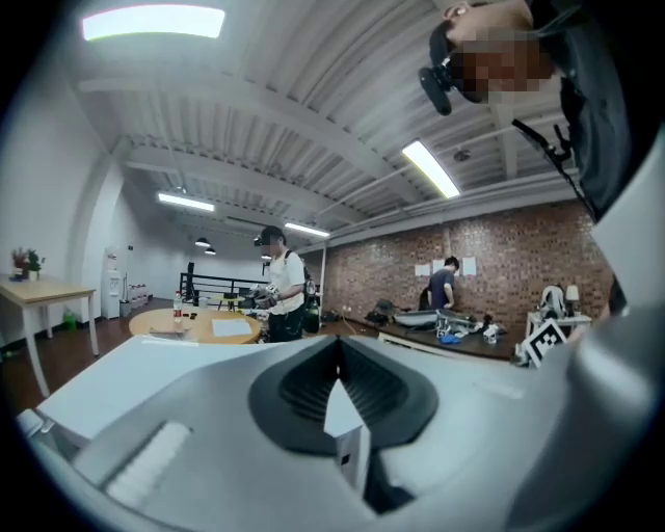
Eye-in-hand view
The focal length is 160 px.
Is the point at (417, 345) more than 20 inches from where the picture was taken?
yes
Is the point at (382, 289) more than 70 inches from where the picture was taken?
yes
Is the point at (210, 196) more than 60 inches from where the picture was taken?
yes
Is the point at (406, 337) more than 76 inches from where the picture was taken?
no
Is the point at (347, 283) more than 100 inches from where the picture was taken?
yes
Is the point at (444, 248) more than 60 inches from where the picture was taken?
yes
